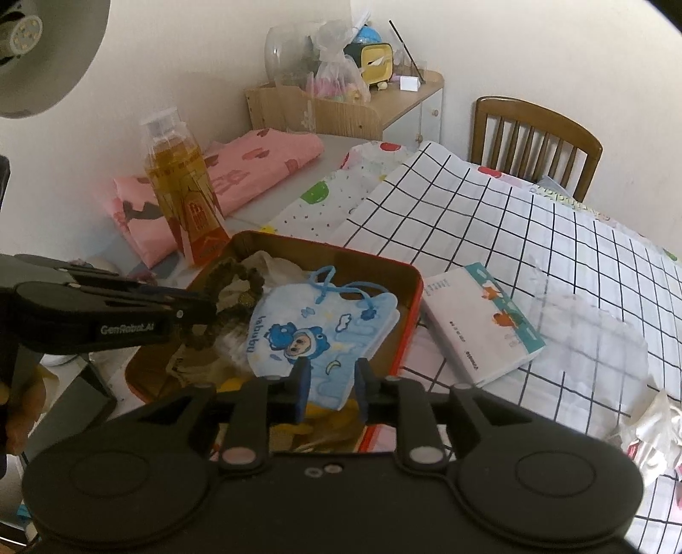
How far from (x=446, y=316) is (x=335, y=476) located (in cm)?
22.9

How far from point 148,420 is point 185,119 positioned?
0.674m

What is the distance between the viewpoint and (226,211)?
0.428 m

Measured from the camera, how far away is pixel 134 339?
12.9 centimetres

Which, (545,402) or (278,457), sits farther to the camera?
(545,402)

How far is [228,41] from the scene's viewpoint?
20.80 inches

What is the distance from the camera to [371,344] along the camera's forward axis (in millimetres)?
195

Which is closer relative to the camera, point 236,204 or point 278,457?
point 278,457

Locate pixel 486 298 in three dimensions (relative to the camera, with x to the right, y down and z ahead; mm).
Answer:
(140, 7, 269)

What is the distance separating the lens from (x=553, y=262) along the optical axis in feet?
1.055

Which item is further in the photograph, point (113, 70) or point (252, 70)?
point (252, 70)

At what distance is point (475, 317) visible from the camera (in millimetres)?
256

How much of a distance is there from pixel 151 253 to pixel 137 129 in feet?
0.989

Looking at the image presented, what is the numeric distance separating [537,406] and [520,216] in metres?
0.275

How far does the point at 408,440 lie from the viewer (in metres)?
0.062

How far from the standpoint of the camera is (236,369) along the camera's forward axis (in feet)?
0.730

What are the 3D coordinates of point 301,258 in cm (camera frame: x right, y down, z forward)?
(-3.1, -3.1, 29.5)
